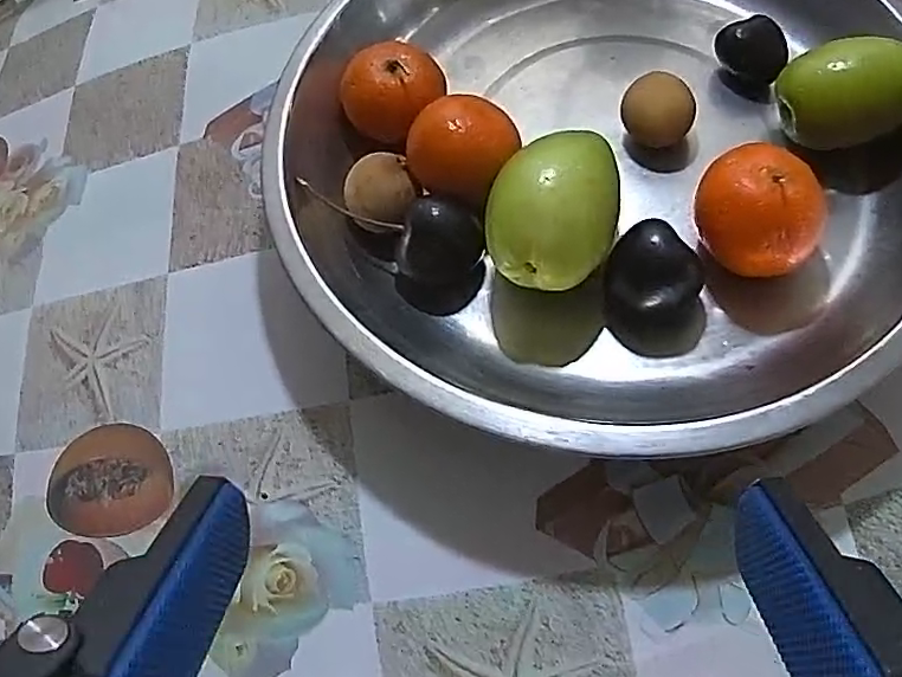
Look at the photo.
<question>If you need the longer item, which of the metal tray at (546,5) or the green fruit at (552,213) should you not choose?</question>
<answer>the green fruit</answer>
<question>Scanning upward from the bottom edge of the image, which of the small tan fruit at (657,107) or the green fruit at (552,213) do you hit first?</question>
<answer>the green fruit</answer>
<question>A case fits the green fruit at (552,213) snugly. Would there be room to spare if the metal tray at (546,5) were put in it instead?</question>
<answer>no</answer>
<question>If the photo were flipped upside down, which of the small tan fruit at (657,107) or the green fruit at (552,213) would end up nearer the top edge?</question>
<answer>the green fruit</answer>
